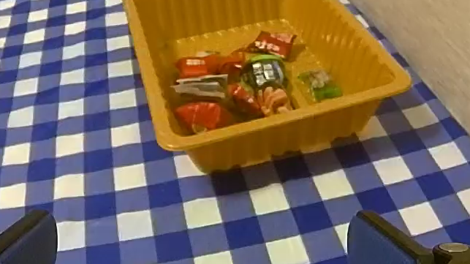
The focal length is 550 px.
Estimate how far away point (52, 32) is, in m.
0.69
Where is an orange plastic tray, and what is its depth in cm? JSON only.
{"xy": [218, 12], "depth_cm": 63.9}
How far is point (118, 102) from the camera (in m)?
0.56
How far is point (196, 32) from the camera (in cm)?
64.4
